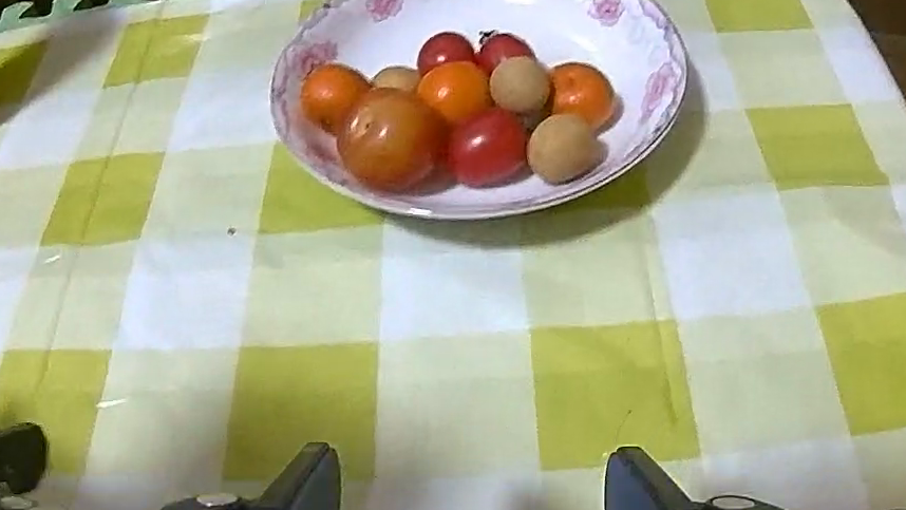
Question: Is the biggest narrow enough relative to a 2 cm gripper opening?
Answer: No.

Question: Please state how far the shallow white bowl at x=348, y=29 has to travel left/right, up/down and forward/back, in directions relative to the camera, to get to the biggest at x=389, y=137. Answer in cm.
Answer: Right by 2.9 cm / down by 7.0 cm / back by 7.7 cm.

